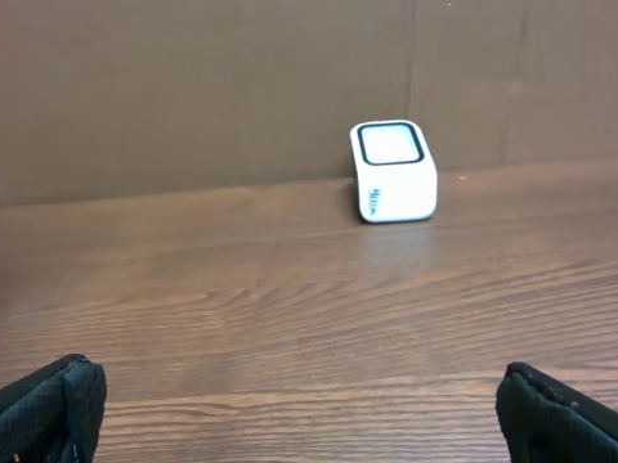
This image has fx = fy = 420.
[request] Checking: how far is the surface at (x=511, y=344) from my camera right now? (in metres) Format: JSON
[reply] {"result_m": 0.323}
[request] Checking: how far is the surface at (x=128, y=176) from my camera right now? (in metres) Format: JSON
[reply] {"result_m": 0.638}
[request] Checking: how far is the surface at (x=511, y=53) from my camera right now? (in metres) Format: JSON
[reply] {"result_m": 0.556}
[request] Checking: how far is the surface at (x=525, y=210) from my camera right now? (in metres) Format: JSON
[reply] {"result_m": 0.503}
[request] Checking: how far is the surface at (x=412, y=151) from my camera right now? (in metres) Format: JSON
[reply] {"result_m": 0.498}
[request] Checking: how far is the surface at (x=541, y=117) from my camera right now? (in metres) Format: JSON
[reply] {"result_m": 0.600}
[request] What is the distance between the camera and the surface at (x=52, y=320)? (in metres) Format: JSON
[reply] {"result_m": 0.380}
